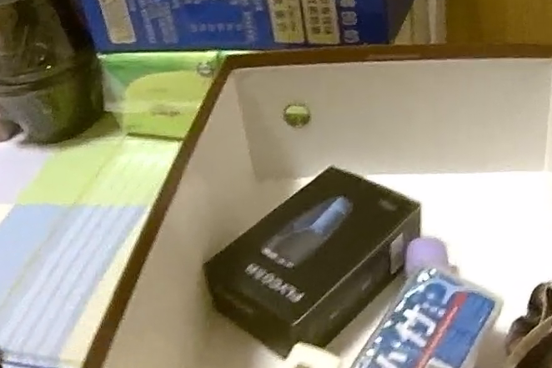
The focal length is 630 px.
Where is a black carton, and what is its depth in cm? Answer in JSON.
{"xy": [298, 277], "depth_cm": 37.5}
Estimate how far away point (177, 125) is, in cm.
58.1
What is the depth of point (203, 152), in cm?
39.8
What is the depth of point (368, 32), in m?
0.460
